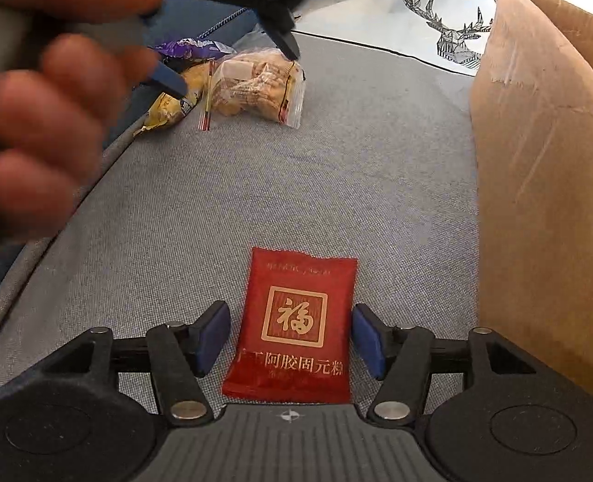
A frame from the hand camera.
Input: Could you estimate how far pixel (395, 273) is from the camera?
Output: 0.181 metres
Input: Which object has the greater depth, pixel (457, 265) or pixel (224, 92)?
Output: Pixel (224, 92)
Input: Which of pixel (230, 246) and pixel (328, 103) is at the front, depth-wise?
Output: Pixel (230, 246)
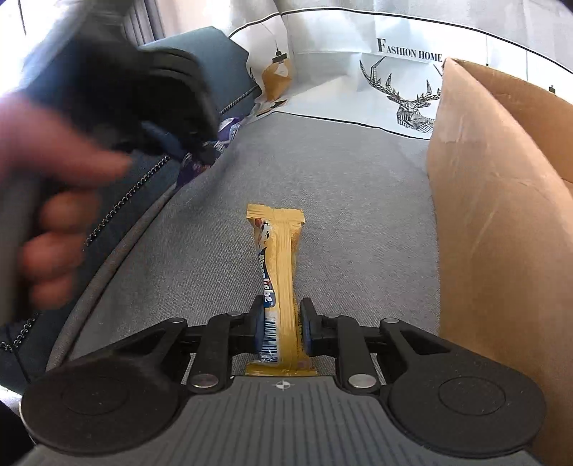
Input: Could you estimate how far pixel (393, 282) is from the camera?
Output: 0.173 metres
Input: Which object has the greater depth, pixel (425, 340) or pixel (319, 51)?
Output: Pixel (319, 51)
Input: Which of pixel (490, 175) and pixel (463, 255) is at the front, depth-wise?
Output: Pixel (490, 175)
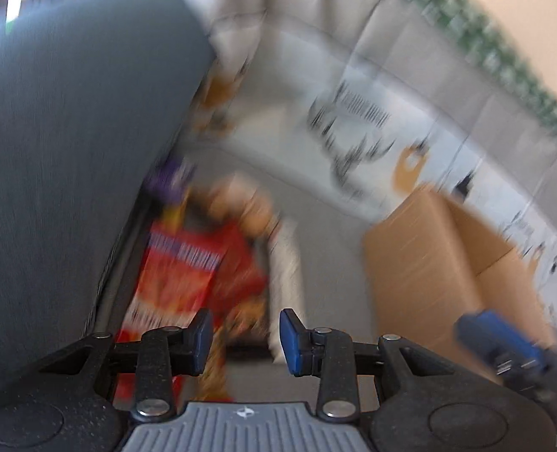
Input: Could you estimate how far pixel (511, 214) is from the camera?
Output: 0.701 metres
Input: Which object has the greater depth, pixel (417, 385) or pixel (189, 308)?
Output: Pixel (189, 308)
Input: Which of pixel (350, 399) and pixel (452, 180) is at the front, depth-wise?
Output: Pixel (350, 399)
